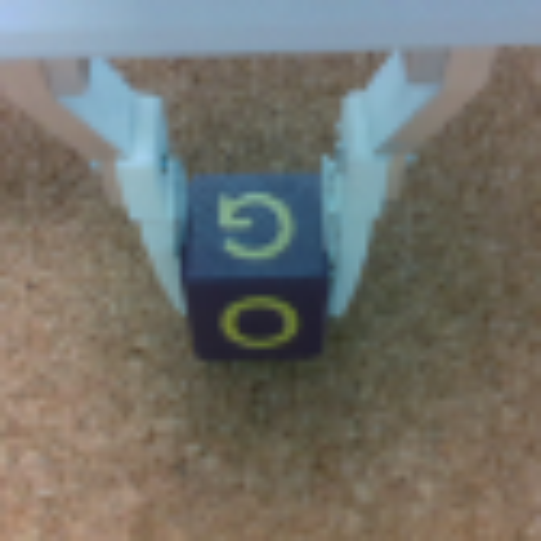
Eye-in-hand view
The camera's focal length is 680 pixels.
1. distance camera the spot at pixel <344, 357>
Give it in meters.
It's roughly 0.19 meters from the lens.
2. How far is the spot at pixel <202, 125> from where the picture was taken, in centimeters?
I'd estimate 24 centimeters.
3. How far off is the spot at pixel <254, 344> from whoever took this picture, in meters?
It's about 0.19 meters away.
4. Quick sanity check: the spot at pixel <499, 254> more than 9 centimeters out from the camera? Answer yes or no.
yes
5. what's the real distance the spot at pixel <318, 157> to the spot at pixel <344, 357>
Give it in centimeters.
Close to 7 centimeters.
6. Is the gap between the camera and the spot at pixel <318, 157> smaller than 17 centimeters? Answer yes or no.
no
